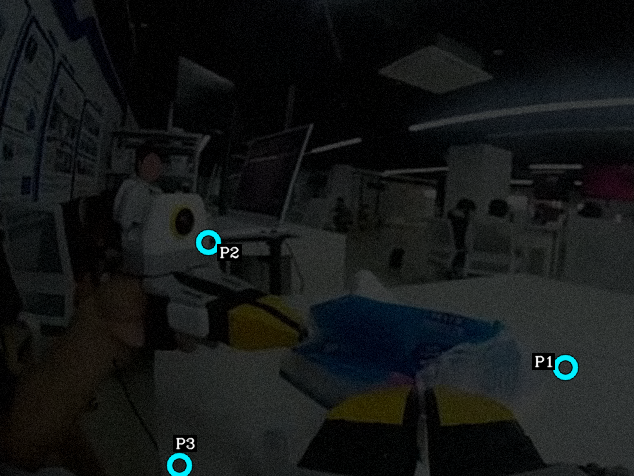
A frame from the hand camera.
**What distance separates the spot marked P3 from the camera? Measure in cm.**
22.2 centimeters

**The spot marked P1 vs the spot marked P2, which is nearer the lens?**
the spot marked P2

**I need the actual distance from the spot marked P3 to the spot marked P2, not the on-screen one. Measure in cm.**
20.0 centimeters

